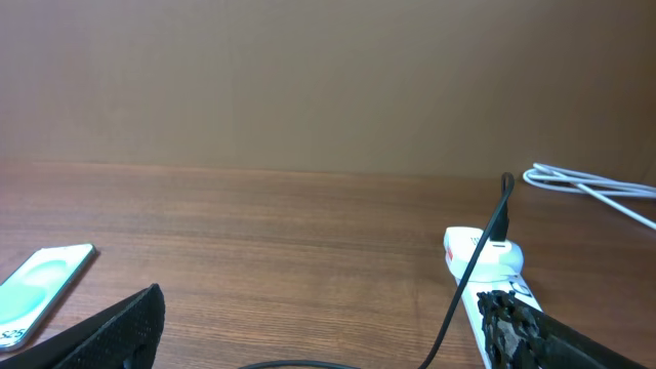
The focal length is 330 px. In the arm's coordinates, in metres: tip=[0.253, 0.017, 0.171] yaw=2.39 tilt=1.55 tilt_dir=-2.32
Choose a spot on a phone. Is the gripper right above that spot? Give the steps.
Phone: at (35, 286)
Where the gripper would land: below the image
Error right in the image ≈ -0.307 m
Error up in the image ≈ 0.195 m
Image right, in the arm's axes = (cos(yaw), sin(yaw)) = (cos(2.39), sin(2.39)) = (-0.731, 0.683)
Image up, in the arm's axes = (-sin(yaw), cos(yaw)) = (-0.683, -0.731)
Move = error right × image right + error up × image up = -0.307 × (-0.731, 0.683) + 0.195 × (-0.683, -0.731) = (0.091, -0.352) m
Target = tip + move = (0.253, 0.017) + (0.091, -0.352) = (0.344, -0.335) m
Length of the move = √(0.091² + (-0.352)²) = 0.364 m
Lined up (within 0.02 m)? 0.364 ≥ 0.02, so no
